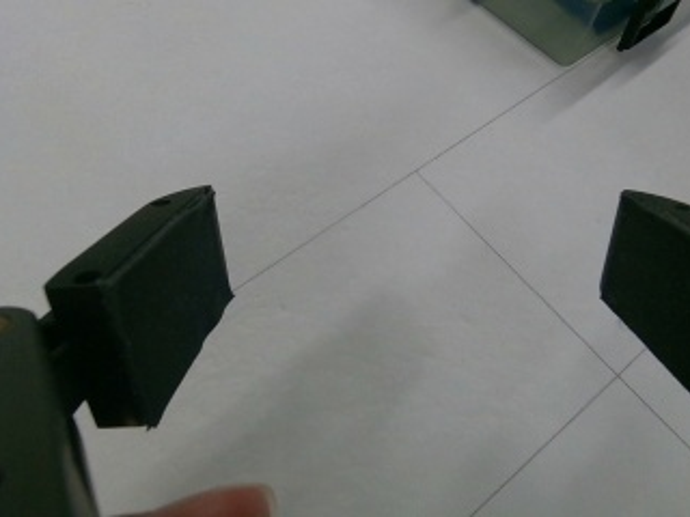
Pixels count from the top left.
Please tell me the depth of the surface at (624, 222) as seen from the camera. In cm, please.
8.9 cm
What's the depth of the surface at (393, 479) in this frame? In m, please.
0.125 m
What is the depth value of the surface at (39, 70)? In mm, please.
203 mm
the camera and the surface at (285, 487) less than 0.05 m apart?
No
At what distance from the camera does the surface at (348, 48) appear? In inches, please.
7.8 in
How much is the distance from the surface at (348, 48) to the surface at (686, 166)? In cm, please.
13.9 cm
